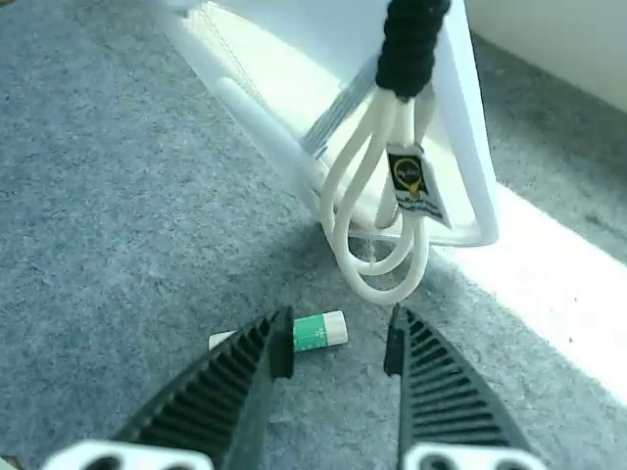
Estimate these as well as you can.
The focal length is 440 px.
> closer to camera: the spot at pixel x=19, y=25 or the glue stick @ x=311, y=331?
The glue stick @ x=311, y=331 sits closer.
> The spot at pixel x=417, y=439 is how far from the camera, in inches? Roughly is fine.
About 3 inches.
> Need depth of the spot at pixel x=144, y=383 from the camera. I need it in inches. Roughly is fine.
Around 10 inches.
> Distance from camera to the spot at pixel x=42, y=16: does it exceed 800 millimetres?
no
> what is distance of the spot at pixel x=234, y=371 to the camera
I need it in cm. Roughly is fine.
The camera is 10 centimetres from the spot at pixel x=234, y=371.
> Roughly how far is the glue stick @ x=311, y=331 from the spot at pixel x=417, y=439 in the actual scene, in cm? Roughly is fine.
About 18 centimetres, straight-line.
